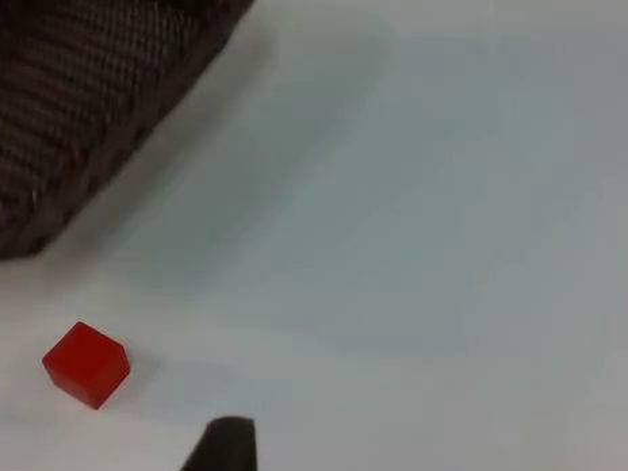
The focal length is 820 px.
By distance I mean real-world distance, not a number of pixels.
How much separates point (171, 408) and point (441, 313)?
6.23 inches

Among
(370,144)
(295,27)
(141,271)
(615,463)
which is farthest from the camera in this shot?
(295,27)

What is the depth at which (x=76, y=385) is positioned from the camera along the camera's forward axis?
40.8 centimetres

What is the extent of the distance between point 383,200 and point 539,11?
246mm

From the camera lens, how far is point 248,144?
557mm

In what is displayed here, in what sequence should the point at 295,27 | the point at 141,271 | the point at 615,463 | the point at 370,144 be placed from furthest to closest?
the point at 295,27 > the point at 370,144 > the point at 141,271 > the point at 615,463

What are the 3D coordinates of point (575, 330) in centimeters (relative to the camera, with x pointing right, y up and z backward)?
(14.3, -5.2, -45.8)

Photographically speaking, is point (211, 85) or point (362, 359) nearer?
point (362, 359)

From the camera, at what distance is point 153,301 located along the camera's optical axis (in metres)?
0.47

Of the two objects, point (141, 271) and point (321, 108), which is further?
point (321, 108)

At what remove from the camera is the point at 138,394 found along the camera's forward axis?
429 millimetres

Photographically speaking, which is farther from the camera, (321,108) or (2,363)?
(321,108)

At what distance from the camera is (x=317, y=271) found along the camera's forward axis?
485mm

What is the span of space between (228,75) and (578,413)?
34.0 cm

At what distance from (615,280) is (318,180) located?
0.19 meters

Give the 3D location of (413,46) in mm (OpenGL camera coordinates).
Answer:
(75, 143, -629)

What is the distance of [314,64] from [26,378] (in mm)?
311

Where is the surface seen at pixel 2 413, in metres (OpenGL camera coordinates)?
(-0.160, -0.092, -0.421)

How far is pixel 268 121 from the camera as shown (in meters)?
0.57

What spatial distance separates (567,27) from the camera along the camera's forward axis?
25.45 inches

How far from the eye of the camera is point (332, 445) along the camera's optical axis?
410mm

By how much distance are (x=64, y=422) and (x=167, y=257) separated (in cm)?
11.7

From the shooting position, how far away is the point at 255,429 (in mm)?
416
